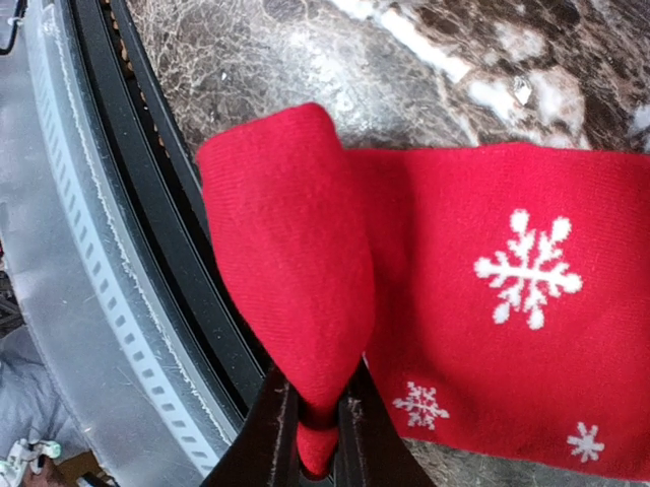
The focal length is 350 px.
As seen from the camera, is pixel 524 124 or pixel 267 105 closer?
pixel 524 124

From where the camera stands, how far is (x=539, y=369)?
0.068 meters

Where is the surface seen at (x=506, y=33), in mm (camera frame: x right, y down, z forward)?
(46, -51, 65)

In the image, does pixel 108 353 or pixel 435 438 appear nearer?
pixel 435 438

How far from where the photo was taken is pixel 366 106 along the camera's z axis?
8.8 cm

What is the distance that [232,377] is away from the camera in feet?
0.436

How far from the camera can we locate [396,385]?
97 mm

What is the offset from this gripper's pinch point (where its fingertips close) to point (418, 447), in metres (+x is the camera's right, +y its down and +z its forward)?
(0.033, 0.014, 0.001)

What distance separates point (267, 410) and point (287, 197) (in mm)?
44

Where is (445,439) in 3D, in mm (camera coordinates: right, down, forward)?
(39, 60, 89)

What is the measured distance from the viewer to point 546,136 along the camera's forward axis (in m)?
0.065

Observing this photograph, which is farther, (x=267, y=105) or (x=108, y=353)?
(x=108, y=353)

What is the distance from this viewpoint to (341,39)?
8.7 cm

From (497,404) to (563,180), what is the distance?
0.196 ft

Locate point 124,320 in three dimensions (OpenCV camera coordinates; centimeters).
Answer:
(-10.8, 4.3, 17.2)

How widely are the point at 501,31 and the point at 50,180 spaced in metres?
0.308

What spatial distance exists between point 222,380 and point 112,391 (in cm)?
14.1

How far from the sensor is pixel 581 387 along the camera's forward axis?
0.061m

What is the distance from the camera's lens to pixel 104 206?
0.167 m

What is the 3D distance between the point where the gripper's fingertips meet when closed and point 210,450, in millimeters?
95

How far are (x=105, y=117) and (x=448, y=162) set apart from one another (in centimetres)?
17.8

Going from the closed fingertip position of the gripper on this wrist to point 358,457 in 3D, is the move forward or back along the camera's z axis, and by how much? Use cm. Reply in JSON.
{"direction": "back", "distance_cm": 3.8}

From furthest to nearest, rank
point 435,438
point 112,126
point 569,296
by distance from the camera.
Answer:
point 112,126, point 435,438, point 569,296

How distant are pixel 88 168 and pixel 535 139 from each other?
0.716ft

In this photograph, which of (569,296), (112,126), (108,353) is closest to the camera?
(569,296)

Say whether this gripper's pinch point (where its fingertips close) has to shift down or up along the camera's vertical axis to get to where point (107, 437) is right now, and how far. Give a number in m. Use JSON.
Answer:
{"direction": "down", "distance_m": 0.132}

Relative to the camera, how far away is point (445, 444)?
0.293 feet
